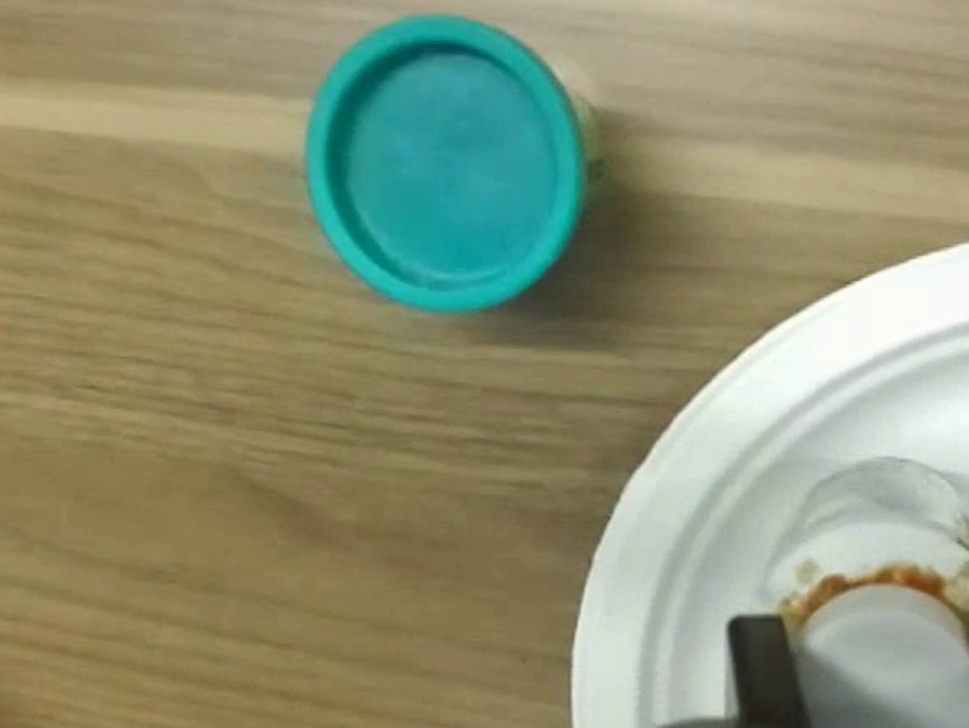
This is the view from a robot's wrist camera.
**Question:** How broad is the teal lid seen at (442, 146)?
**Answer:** 5.1 cm

